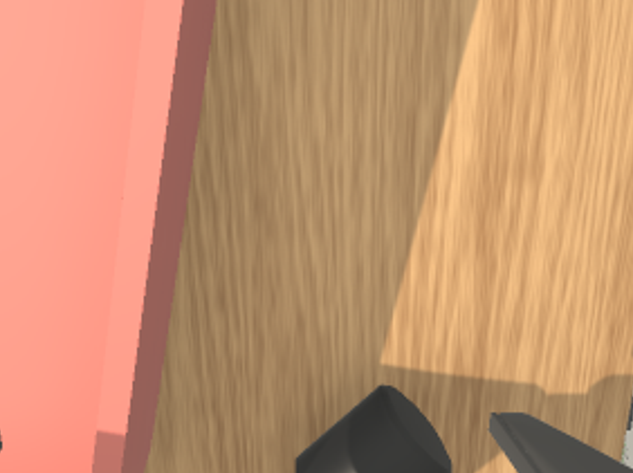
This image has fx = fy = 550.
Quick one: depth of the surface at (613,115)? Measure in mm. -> Approximately 161 millimeters.
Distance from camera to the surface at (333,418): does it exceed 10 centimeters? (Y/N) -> Y
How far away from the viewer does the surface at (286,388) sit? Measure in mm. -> Looks like 178 millimeters.
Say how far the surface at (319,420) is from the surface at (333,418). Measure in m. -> ~0.004 meters
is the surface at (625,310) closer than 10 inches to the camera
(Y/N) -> Y
